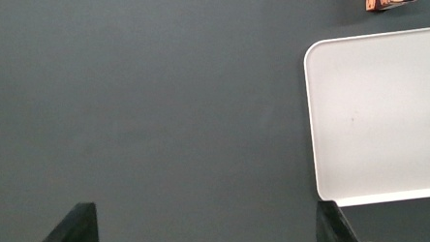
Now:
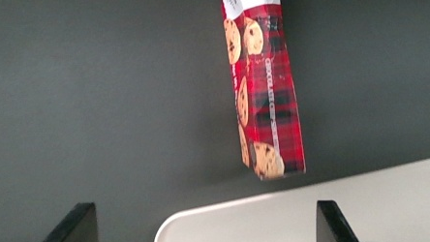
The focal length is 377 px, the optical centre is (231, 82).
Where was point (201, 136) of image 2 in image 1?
out of view
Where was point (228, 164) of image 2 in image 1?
[355, 12]
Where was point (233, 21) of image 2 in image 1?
out of view
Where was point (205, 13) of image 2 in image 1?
out of view
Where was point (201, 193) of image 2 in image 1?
[336, 30]
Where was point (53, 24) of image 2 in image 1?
out of view
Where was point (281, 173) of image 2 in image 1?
out of view
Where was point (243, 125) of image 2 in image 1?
out of view
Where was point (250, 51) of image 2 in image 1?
out of view
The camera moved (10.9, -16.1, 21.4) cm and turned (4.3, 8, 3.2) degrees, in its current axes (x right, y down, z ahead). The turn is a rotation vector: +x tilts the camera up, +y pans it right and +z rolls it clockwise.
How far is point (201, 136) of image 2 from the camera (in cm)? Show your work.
Match in image 1: out of view, so can't triangulate
Depth by eye ≈ 40.0 cm
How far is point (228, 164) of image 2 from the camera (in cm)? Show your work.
Match in image 1: (355, 12)
Lens distortion: small
With the camera's turn undone = (355, 12) rotated by (-4.3, -8, -3.2) degrees = (295, 38)
Parallax in y = 38 - 164 = -126 px
Pixels from centre = 38 - 82 = -44 px
Depth = (focal length × move down - pixels from centre × move ahead) / parallax = (377 × (-16.1) - (-44) × 21.4) / (-126) = (-6069.7 - (-941.6)) / (-126) = -5128.1 / (-126) = 40.7 cm
